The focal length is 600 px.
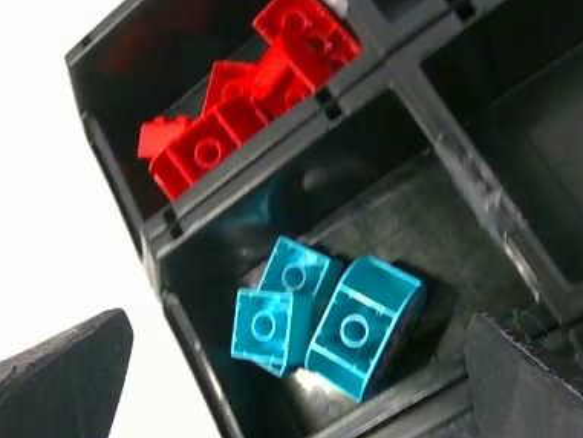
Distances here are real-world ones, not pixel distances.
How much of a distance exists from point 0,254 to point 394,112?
0.315 metres

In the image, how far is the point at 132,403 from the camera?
0.364 meters

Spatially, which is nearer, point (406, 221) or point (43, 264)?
point (406, 221)

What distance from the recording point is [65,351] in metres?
0.115

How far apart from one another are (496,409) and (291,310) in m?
0.168

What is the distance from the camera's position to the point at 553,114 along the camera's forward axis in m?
0.280

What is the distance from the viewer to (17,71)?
457mm

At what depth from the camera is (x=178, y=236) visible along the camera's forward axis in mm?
277

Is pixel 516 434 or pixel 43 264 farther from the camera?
pixel 43 264

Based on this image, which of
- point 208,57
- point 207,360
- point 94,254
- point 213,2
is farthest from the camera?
point 94,254

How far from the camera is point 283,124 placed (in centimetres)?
25.6

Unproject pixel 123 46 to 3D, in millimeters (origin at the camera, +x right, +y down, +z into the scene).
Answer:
(-87, -89, 320)

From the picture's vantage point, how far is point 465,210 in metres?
0.292

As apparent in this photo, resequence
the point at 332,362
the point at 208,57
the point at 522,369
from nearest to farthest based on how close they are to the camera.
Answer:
the point at 522,369 → the point at 332,362 → the point at 208,57

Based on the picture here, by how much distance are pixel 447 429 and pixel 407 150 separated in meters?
0.137

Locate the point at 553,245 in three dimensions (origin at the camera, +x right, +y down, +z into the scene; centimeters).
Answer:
(12.0, 1.2, 26.9)

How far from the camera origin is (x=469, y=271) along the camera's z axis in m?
0.287

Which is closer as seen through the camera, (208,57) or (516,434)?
(516,434)

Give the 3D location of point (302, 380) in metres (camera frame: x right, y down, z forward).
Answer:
(0.006, 0.085, 0.314)

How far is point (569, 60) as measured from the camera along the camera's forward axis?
281 millimetres

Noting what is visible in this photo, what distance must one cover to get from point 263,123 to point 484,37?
113mm

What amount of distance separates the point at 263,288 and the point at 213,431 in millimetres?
94

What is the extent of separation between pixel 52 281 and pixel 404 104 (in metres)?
0.283
